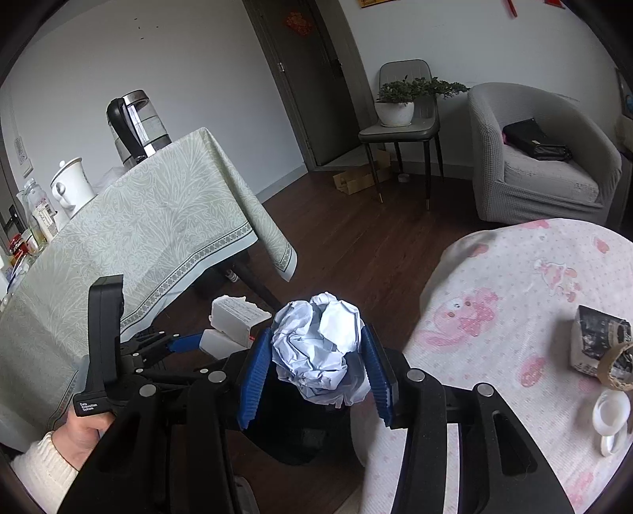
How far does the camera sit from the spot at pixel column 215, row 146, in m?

0.447

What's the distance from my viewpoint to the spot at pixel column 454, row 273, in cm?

20.5

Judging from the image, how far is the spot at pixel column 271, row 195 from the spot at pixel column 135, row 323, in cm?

183.6

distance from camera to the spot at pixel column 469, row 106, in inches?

27.2

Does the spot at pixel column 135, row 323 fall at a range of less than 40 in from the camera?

yes

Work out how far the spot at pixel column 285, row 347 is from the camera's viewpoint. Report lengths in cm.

10.7

